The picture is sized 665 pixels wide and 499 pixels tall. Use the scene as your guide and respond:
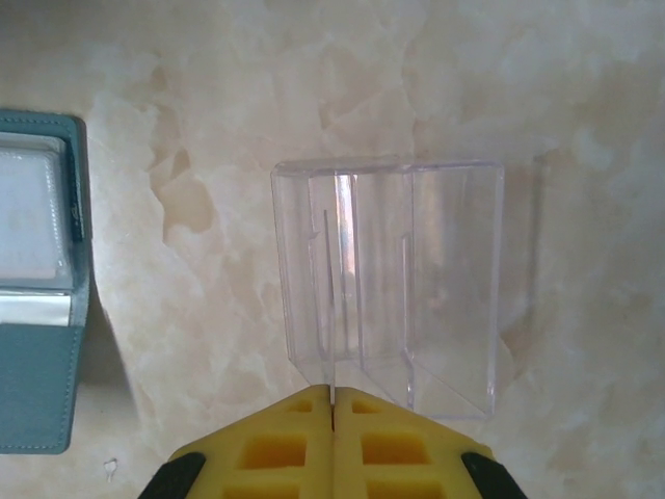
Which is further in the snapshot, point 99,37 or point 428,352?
point 428,352

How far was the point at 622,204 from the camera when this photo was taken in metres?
0.213

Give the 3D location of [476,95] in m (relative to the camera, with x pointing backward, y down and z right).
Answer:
(-0.194, -0.076, 0.069)

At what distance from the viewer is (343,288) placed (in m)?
0.212

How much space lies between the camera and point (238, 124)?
18.9cm

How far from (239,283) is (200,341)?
0.039 meters

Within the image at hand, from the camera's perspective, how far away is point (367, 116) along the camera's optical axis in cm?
19.3

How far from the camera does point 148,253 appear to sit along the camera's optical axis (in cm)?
20.0

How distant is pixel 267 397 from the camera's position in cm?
22.5

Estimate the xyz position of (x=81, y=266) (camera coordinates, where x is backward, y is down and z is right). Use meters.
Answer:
(-0.196, 0.006, -0.122)

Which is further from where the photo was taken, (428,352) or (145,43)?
(428,352)

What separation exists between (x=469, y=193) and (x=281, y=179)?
9.4 centimetres

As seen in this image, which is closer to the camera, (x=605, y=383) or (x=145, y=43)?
(x=145, y=43)

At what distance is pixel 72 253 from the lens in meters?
0.191

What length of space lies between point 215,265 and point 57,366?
0.285 ft

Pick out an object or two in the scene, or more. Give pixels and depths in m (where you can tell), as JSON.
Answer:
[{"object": "single card", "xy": [331, 393], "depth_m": 0.086}, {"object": "clear box", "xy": [416, 281]}]

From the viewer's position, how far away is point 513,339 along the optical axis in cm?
22.8

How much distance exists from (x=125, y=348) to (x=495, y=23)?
242mm
